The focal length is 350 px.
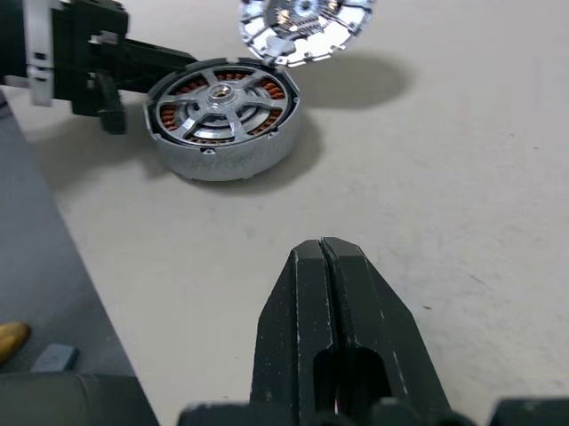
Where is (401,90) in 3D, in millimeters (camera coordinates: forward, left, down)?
(241, -83, -87)

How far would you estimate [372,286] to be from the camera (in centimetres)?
7.3

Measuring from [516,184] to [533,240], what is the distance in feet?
0.116

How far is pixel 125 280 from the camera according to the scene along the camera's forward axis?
6.54 inches

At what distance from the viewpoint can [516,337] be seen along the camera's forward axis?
140mm

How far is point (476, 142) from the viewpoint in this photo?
205 millimetres

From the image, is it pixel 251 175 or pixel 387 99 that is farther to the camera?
pixel 387 99

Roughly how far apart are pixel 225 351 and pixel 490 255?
0.416 feet

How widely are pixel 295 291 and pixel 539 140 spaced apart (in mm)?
206

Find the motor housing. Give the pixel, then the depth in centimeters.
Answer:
(223, 152), 18.4 centimeters

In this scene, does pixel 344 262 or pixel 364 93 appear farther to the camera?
pixel 364 93

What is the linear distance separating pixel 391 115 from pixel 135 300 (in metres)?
0.184

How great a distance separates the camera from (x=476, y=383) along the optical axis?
0.430ft

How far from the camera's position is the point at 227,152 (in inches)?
7.26

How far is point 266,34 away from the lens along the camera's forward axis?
21.9 cm

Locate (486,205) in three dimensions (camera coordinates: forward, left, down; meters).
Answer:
(0.178, -0.105, -0.005)

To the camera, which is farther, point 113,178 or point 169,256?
point 113,178

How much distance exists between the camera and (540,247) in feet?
0.533
